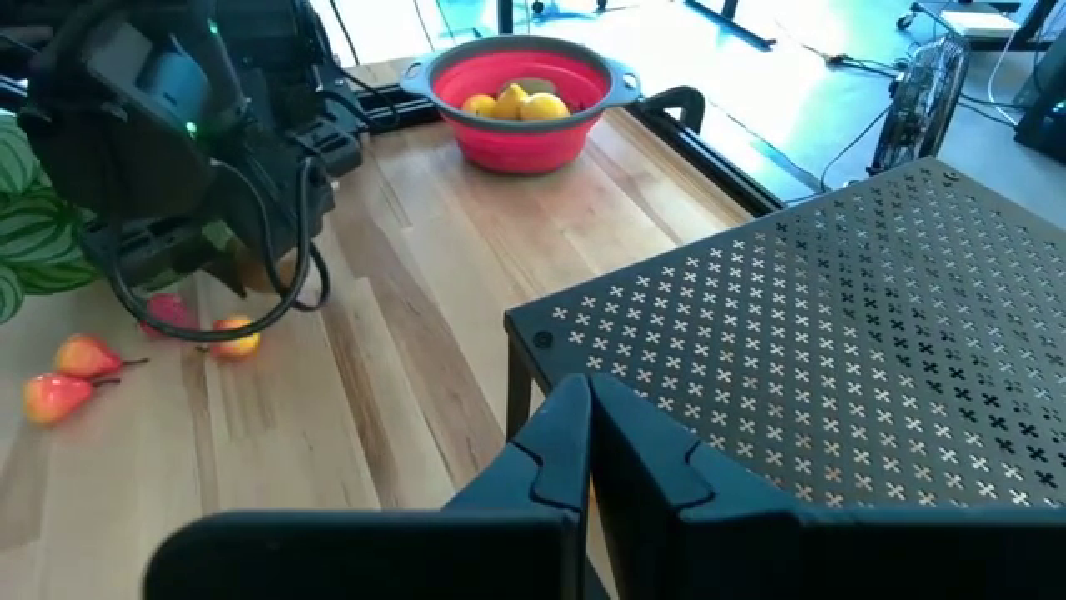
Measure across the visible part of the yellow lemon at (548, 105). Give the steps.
Physical span: about 4.5 cm
Edges: (519, 108), (564, 104)
Span in the image = sqrt((564 - 519)^2 + (108 - 104)^2) = 45 px
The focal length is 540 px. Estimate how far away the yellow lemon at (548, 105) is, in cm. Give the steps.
Distance from the camera = focal length * physical span / span in the image = 540 * 4.5 / 45 = 54.0 cm
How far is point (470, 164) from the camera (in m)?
0.591
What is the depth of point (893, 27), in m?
3.277
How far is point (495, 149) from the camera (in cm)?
52.9
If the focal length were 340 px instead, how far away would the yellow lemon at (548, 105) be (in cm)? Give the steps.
Distance from the camera = focal length * physical span / span in the image = 340 * 4.5 / 45 = 34.0 cm
